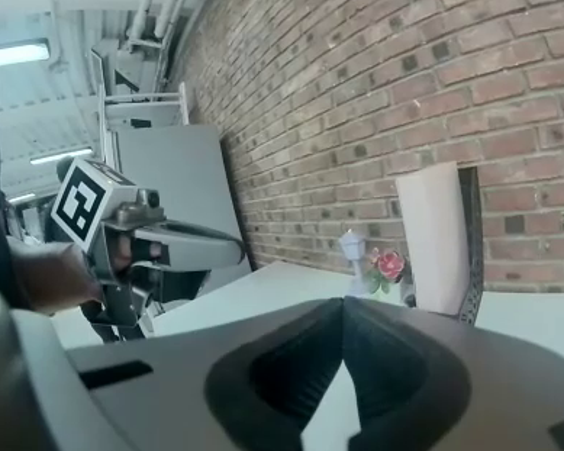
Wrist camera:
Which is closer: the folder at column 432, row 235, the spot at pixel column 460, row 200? folder at column 432, row 235
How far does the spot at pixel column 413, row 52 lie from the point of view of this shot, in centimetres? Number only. 34.0
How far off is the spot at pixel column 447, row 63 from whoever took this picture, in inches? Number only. 11.5
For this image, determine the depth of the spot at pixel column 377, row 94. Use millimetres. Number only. 454
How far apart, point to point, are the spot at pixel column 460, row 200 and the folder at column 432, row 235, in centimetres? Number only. 16.4
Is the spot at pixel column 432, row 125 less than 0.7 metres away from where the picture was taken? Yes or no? Yes.
